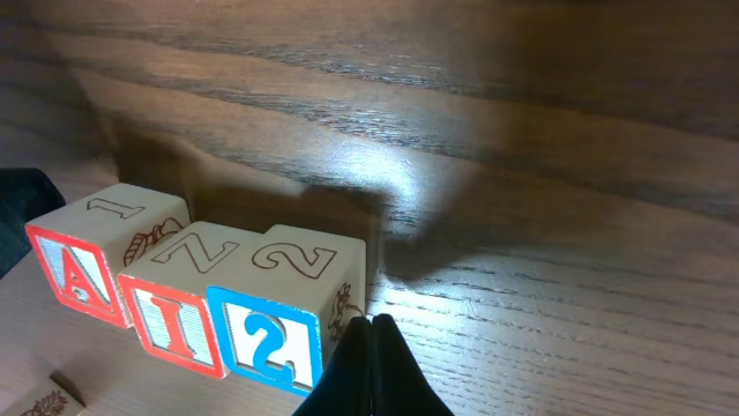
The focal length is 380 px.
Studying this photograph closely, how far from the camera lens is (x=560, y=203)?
78mm

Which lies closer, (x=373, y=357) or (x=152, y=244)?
(x=373, y=357)

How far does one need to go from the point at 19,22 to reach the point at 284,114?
8.8 cm

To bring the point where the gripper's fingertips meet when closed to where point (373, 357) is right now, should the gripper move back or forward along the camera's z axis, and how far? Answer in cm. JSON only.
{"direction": "back", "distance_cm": 2.1}

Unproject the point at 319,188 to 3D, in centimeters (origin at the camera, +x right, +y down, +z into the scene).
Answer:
(-1.2, -0.5, 9.7)

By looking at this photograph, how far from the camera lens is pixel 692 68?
0.062 meters

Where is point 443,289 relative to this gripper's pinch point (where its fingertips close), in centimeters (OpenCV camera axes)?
(2.1, -1.3, 0.3)

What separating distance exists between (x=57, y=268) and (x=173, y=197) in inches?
1.37

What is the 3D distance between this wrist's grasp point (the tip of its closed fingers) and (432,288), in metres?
0.023

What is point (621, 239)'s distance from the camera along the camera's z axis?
77 millimetres

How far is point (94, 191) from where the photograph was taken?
0.429ft

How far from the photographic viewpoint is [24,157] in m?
0.136

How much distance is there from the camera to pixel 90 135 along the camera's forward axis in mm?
119

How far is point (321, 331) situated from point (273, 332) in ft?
0.037

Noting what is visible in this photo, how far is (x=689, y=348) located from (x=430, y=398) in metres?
0.065

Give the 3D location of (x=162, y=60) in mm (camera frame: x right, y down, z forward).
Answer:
(-53, -38, 97)

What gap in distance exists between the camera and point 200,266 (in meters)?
0.094

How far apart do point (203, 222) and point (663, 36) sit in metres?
0.118

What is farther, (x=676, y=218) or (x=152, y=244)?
(x=152, y=244)

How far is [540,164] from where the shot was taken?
0.076 metres

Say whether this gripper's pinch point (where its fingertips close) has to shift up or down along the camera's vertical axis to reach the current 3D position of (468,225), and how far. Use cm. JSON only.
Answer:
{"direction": "up", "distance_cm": 3.0}

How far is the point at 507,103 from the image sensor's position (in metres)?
0.073

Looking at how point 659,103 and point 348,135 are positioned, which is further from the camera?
point 348,135

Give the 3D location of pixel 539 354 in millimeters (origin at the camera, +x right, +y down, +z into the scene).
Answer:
(45, 38, 97)

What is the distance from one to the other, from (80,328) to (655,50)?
0.796ft
